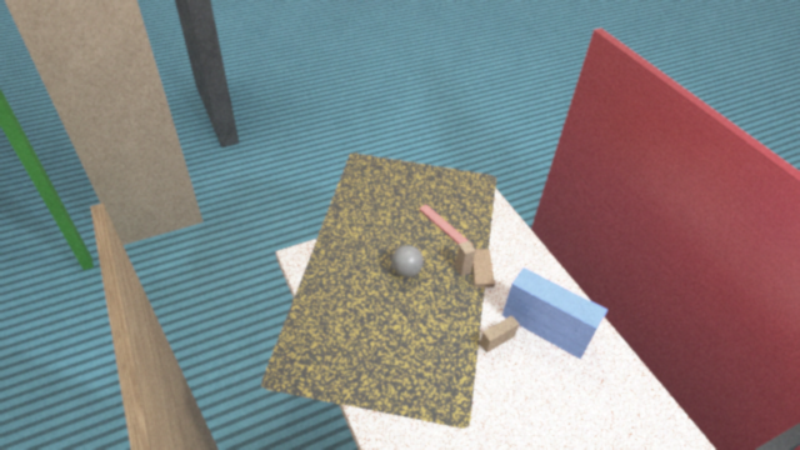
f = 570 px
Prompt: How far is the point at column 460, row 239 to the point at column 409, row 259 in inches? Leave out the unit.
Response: 6.6

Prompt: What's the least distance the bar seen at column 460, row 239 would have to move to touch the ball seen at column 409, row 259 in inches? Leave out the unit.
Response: 4.3

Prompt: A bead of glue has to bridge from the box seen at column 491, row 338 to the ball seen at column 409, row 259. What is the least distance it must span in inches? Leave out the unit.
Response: 7.5

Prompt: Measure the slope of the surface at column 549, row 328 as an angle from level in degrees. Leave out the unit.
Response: 90

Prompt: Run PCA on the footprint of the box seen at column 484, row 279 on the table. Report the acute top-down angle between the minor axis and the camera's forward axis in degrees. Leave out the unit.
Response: 90

